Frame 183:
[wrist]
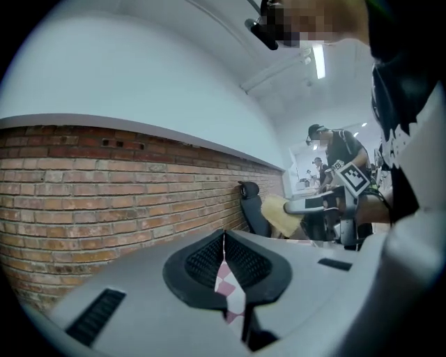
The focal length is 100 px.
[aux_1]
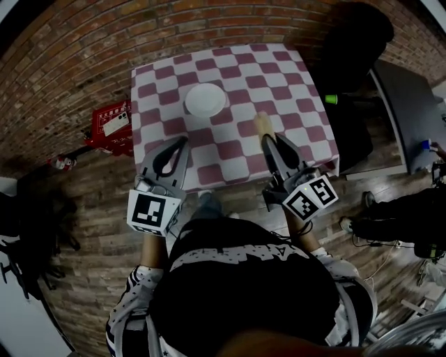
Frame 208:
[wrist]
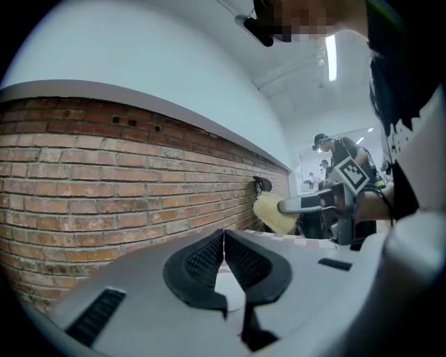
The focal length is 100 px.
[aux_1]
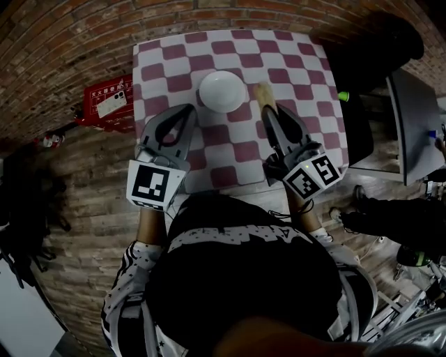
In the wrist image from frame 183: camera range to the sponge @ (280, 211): 201 millimetres.
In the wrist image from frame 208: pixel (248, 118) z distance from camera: 906 millimetres.
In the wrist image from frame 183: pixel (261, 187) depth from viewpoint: 1502 millimetres.
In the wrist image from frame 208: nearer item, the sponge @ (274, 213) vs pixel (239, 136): The sponge @ (274, 213).
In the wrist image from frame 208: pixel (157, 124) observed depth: 441 millimetres.
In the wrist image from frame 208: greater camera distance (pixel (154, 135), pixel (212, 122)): Pixel (212, 122).
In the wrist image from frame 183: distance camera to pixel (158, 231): 475 millimetres.
